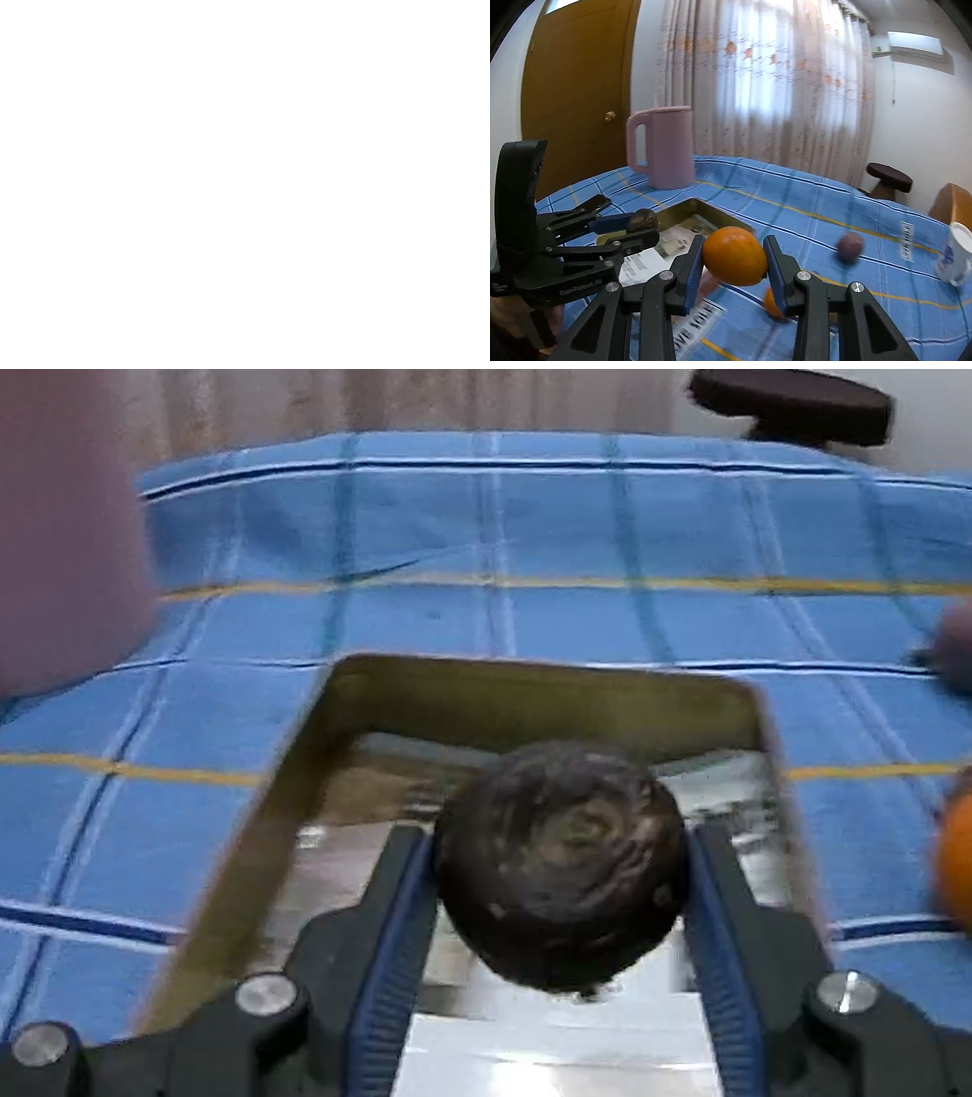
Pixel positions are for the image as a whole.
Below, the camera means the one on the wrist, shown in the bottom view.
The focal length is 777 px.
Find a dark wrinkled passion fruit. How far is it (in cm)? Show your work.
Pixel: (562, 876)
Endpoints: (464, 942), (662, 781)
Apparent size = √((662 − 464)² + (942 − 781)²) = 255 px
Physical size ≈ 3.8 cm
Distance from the camera = focal length × physical size ÷ apparent size = 777 × 3.8 ÷ 255 = 11.6 cm
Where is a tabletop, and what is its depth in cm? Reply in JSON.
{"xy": [455, 546], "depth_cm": 41.7}
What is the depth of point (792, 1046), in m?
0.072
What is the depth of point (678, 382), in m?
2.535
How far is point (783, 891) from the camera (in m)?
0.201
